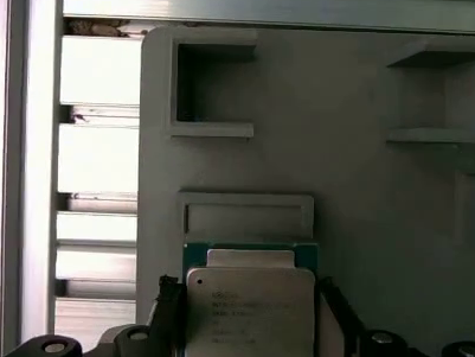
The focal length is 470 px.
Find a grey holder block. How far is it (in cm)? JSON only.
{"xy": [455, 81], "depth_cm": 19.6}
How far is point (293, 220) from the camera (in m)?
0.196
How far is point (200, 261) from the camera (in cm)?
15.9
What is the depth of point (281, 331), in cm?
15.3
